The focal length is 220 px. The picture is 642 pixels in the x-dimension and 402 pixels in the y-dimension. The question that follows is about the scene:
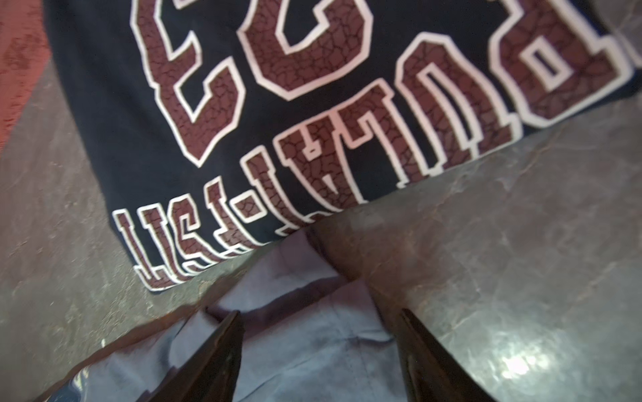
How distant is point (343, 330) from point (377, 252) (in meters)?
0.041

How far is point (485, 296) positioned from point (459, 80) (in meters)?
0.085

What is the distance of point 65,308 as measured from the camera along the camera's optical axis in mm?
242

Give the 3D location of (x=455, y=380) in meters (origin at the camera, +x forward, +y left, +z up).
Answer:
(0.063, -0.039, -0.048)

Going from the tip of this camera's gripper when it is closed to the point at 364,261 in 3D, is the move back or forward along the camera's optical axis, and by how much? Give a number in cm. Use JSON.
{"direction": "forward", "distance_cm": 2.4}

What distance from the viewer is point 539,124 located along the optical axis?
0.237ft

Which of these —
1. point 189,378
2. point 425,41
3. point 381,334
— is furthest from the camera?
point 381,334

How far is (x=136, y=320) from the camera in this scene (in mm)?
194

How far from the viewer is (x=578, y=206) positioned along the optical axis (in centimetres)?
8.7

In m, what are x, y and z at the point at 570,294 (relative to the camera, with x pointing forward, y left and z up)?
(0.088, -0.100, -0.035)

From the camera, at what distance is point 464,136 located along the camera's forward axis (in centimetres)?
7.8

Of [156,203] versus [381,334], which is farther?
[156,203]

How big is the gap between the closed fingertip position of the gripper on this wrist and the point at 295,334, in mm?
35

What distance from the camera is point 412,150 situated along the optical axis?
3.32 inches

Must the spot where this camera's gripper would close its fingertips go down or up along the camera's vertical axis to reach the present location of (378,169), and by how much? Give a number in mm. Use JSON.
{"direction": "up", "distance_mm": 61}

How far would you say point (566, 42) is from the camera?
0.066 metres

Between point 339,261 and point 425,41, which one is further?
point 339,261

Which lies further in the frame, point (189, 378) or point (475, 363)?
point (475, 363)

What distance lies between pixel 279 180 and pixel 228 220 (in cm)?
3.7

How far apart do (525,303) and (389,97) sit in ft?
0.318

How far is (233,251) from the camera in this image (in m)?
0.124

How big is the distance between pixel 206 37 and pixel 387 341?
172 mm

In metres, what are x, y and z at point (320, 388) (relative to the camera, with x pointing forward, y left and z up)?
(0.124, -0.002, -0.098)

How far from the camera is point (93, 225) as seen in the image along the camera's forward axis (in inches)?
8.62

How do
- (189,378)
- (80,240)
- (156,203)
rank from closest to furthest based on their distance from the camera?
(189,378) < (156,203) < (80,240)

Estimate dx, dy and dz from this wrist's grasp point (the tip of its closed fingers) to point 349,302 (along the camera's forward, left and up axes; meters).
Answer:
(0.019, -0.016, 0.002)

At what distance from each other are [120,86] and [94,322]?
0.711 ft
